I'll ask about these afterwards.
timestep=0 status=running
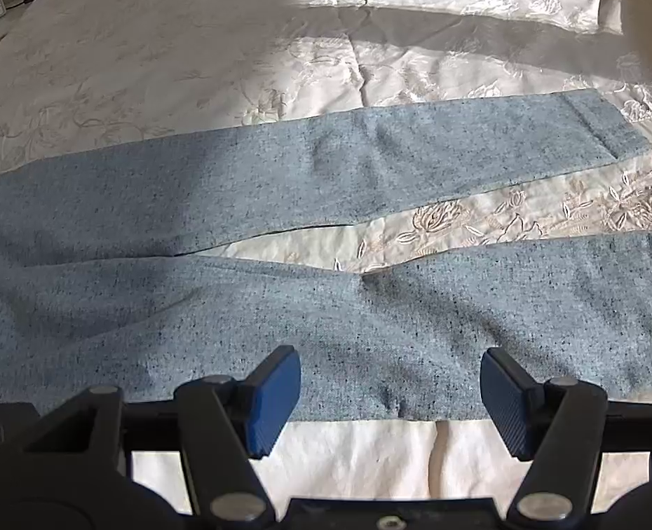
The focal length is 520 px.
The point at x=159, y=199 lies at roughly 53.2cm from the camera.
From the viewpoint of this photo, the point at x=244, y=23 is 78.6cm away.
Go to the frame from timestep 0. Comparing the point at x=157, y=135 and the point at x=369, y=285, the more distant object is the point at x=157, y=135.
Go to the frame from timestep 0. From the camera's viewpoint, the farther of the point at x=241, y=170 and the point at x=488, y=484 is the point at x=241, y=170.
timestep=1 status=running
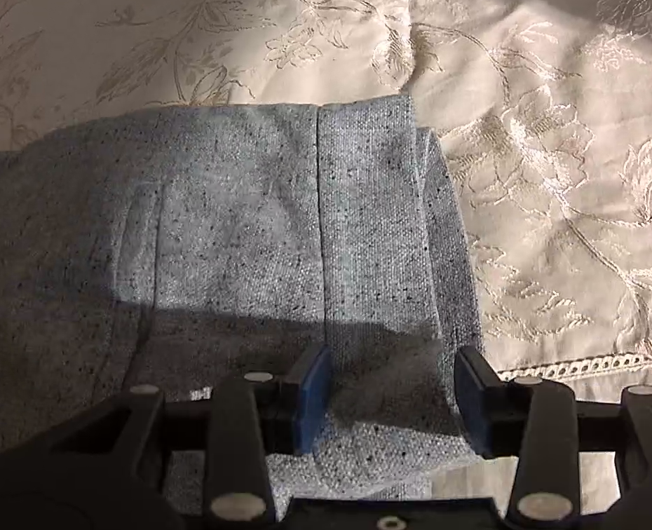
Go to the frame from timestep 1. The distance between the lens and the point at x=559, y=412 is 8.0cm.
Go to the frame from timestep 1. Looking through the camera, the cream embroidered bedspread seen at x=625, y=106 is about 23.3cm away.
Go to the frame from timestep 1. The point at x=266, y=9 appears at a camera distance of 32.4cm.
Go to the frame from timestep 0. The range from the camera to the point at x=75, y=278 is 45.7cm.
